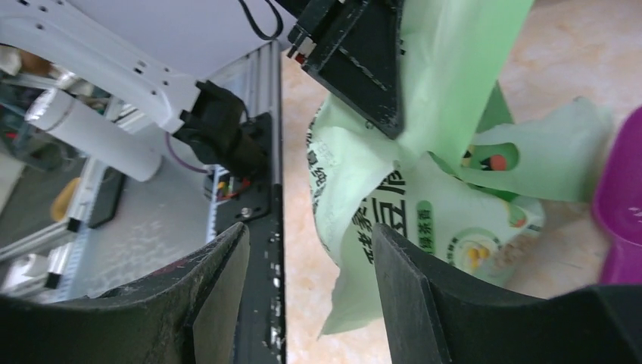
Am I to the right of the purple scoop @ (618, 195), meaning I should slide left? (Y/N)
N.
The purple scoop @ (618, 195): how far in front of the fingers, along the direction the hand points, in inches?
3.2 in.
